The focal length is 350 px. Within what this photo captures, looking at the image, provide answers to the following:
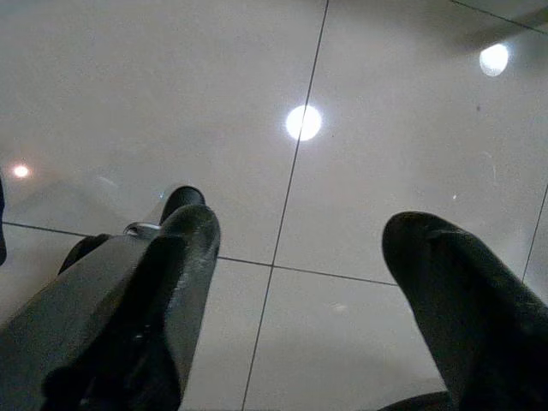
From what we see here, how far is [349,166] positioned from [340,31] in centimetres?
24.9

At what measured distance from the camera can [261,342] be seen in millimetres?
673

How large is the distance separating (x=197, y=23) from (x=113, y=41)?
14.0cm

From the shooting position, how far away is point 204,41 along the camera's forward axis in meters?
0.587

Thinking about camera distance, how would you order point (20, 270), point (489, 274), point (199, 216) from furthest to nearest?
point (20, 270) → point (199, 216) → point (489, 274)

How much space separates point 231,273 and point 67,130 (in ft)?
1.216

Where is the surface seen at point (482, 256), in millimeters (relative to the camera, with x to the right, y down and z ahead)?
(43, 11, 70)

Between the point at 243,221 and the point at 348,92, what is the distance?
31.1cm

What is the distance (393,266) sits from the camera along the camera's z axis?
10.0cm

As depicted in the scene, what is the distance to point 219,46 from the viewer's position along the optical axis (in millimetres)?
592

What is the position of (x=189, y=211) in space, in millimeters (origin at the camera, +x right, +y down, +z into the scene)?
(-24, 3, 99)

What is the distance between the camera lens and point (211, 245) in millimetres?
91

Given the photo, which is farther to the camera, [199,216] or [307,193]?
[307,193]

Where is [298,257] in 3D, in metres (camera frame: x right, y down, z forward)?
(0.046, 0.105, 0.662)

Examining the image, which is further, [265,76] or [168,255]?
[265,76]

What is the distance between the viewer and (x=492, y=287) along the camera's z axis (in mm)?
64

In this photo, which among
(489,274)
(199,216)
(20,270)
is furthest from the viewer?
(20,270)

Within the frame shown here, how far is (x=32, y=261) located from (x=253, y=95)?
469mm

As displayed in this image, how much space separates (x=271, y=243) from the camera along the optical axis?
650 millimetres

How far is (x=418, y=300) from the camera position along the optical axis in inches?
3.43

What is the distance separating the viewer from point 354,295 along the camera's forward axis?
0.690m

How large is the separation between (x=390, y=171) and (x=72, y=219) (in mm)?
580
